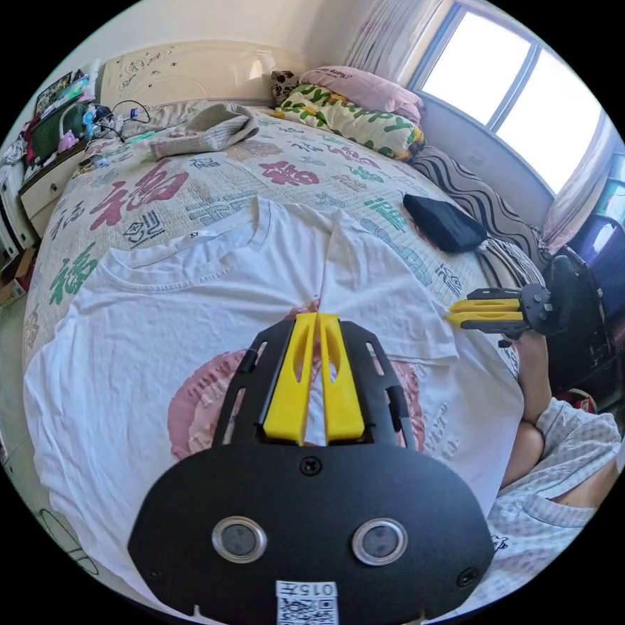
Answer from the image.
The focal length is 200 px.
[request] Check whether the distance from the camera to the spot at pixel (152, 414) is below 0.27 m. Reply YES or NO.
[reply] YES.
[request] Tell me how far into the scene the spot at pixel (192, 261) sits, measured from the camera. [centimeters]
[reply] It's roughly 20.3 cm from the lens.
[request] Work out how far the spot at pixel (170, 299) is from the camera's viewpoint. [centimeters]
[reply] That's 17.5 cm.
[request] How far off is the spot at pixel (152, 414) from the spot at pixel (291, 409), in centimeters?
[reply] Straight line: 15.3 cm.
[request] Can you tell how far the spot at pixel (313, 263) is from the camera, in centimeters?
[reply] Roughly 25.3 cm.
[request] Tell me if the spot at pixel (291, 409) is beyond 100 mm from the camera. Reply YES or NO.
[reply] NO.
